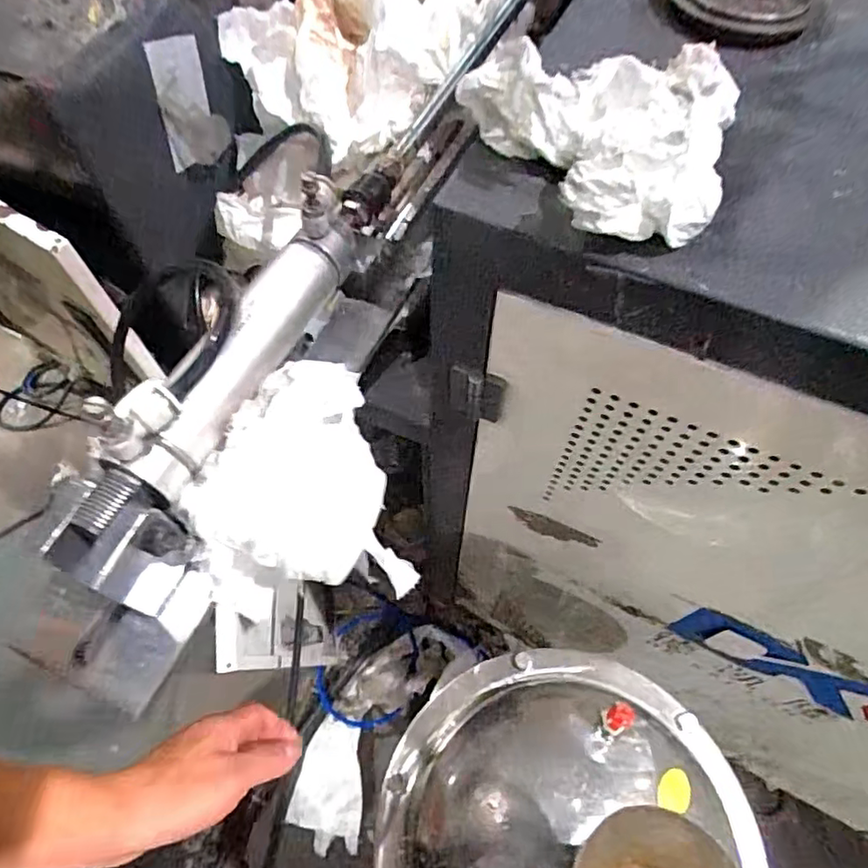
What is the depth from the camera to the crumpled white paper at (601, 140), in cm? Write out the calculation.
Edge pixels: (458, 99), (737, 99)
True span across the view: about 13.0 cm
Apparent span = 737 - 458 = 279 px
Focal length: about 590 px
Depth = focal length * true span / apparent span = 590 * 13.0 / 279 = 27.5 cm
